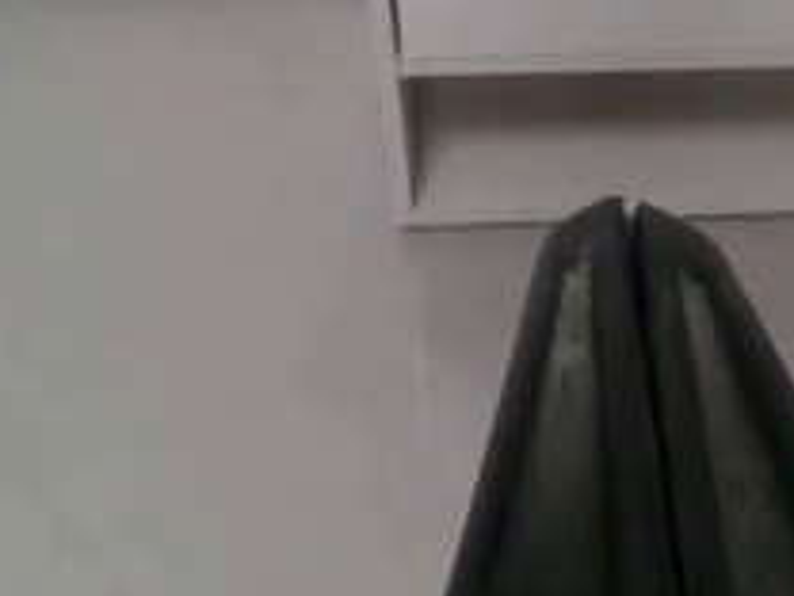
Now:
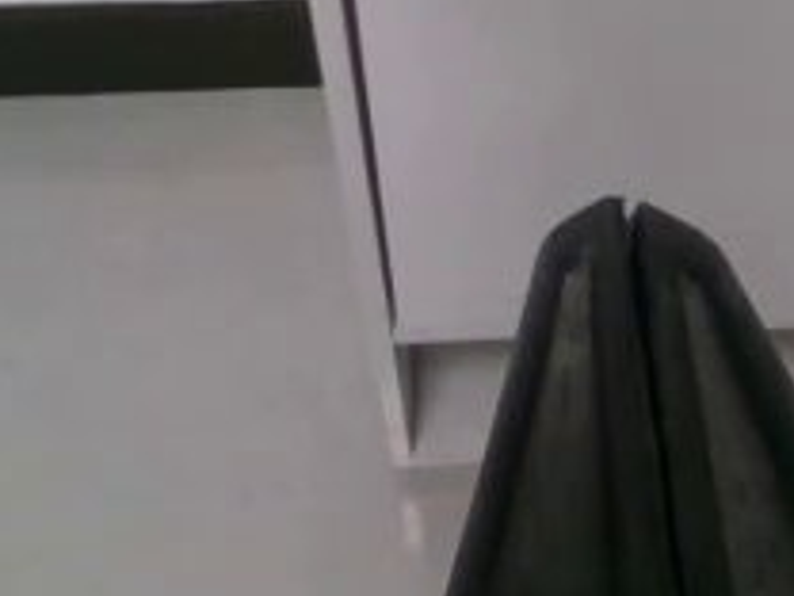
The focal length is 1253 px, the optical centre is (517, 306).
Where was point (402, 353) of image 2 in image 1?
[406, 89]
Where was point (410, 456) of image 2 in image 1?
[412, 213]
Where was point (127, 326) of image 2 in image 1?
[163, 112]
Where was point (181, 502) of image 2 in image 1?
[214, 252]
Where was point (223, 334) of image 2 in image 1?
[248, 118]
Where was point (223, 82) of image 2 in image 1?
out of view
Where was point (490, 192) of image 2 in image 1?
out of view
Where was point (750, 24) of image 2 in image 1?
out of view
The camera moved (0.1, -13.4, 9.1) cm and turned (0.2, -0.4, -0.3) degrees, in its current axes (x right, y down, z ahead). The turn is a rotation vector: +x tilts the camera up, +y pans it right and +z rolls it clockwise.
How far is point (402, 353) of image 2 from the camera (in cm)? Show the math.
Match in image 1: (406, 89)
Lens distortion: small
With the camera's turn undone = (406, 89) rotated by (-0.2, 0.4, 0.3) degrees = (416, 93)
Disparity in y = 93 − 353 = -260 px
Pixels from centre = 93 − 306 = -213 px
Depth = (focal length × move down − pixels from centre × move ahead) / disparity = (1253 × (-13.4) − (-213) × 9.1) / (-260) = (-16790.2 − (-1938.3)) / (-260) = -14851.9 / (-260) = 57.1 cm
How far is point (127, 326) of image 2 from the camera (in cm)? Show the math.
Match in image 1: (163, 112)
Lens distortion: small
With the camera's turn undone = (163, 112) rotated by (-0.2, 0.4, 0.3) degrees = (174, 115)
Disparity in y = 115 − 326 = -211 px
Pixels from centre = 115 − 306 = -191 px
Depth = (focal length × move down − pixels from centre × move ahead) / disparity = (1253 × (-13.4) − (-191) × 9.1) / (-211) = (-16790.2 − (-1738.1)) / (-211) = -15052.1 / (-211) = 71.3 cm
